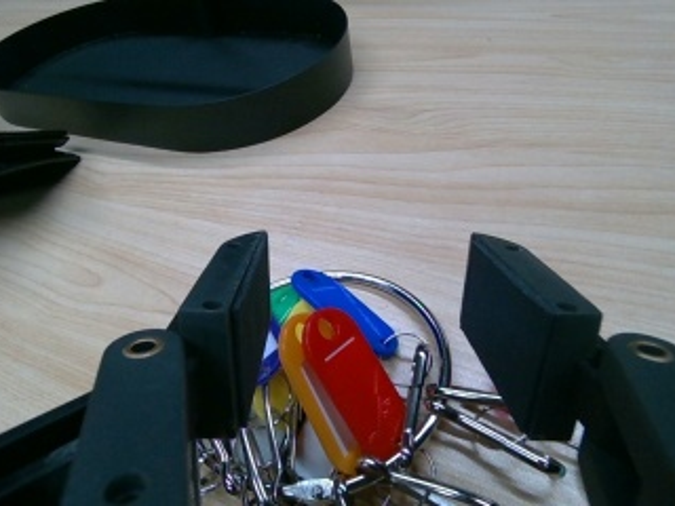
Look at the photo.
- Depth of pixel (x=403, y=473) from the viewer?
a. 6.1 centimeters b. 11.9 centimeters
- b. 11.9 centimeters
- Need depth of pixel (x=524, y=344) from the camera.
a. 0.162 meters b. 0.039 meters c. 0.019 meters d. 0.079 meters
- d. 0.079 meters
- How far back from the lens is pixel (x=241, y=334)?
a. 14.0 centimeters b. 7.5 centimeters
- b. 7.5 centimeters
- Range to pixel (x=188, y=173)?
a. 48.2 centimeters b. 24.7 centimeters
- b. 24.7 centimeters
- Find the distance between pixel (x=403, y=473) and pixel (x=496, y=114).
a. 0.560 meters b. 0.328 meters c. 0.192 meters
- c. 0.192 meters
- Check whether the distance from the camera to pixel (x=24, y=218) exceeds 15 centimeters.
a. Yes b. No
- a. Yes
